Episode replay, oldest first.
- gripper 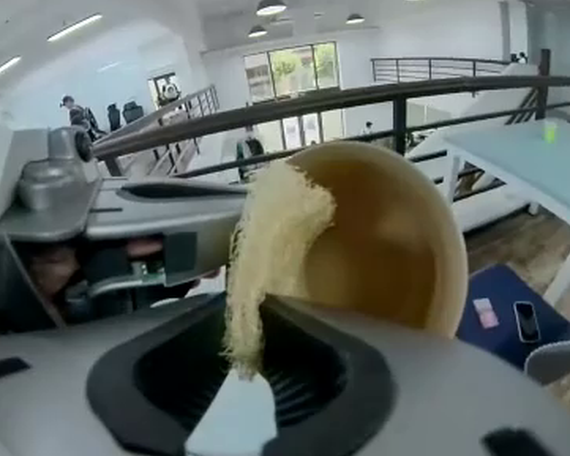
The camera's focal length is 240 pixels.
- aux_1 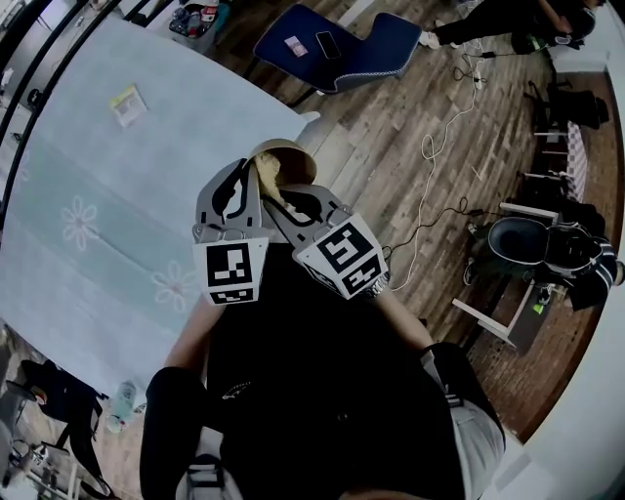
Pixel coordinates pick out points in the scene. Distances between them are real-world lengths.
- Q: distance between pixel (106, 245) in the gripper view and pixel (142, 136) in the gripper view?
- 987 millimeters
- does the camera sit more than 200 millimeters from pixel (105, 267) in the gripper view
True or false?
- false
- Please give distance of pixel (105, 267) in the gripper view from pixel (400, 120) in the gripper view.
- 1247 millimeters
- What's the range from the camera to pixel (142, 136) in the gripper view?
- 831 millimeters
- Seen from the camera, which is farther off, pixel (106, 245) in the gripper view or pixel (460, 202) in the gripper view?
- pixel (460, 202) in the gripper view
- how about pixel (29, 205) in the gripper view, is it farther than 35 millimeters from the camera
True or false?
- true
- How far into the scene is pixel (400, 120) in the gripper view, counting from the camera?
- 1025 millimeters
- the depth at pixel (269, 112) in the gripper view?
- 903 millimeters
